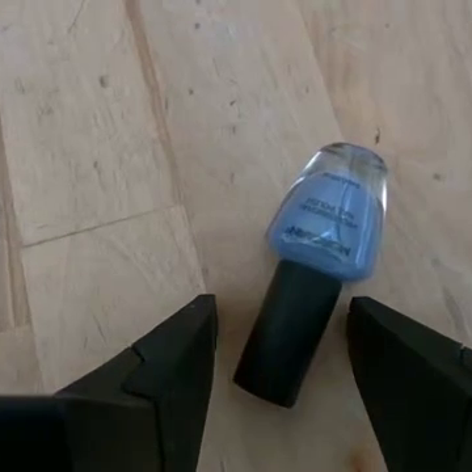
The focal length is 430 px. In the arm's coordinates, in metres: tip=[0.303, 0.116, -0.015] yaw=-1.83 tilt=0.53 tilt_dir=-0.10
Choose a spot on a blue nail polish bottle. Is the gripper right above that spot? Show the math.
Blue nail polish bottle: at (325, 228)
Going straight down, the gripper lands at: (280, 310)
Offset right in the picture ≈ 0.010 m
Offset up in the picture ≈ 0.016 m
Picture right, in the arm's axes = (cos(yaw), sin(yaw)) = (cos(-1.83), sin(-1.83)) = (-0.256, -0.967)
Picture up, in the arm's axes = (-sin(yaw), cos(yaw)) = (0.967, -0.256)
Move = offset right × picture right + offset up × picture up = 0.010 × (-0.256, -0.967) + 0.016 × (0.967, -0.256) = (0.013, -0.014) m
Target = tip + move = (0.303, 0.116) + (0.013, -0.014) = (0.316, 0.102) m
Length of the move = √(0.013² + (-0.014)²) = 0.019 m
Lined up (within 0.02 m)? 0.019 < 0.02, so yes
